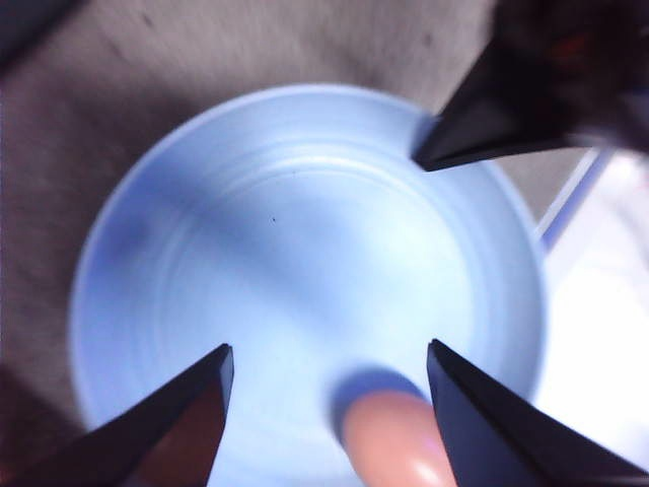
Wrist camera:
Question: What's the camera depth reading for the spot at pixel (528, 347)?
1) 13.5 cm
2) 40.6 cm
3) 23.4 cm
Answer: 3

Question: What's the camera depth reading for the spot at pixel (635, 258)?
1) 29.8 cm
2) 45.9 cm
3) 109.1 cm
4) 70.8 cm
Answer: 1

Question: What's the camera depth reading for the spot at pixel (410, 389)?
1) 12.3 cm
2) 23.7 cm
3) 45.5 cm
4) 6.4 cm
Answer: 2

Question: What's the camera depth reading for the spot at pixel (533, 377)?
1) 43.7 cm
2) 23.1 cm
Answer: 2

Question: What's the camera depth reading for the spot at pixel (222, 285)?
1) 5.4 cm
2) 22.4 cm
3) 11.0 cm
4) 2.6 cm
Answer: 2

